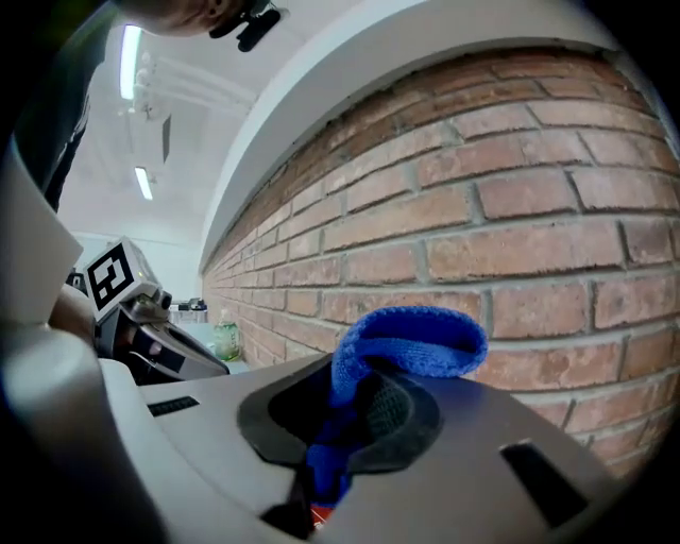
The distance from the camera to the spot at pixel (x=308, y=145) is 0.381 m.
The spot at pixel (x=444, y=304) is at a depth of 0.157 m.
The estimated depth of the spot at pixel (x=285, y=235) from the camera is 0.398 m.
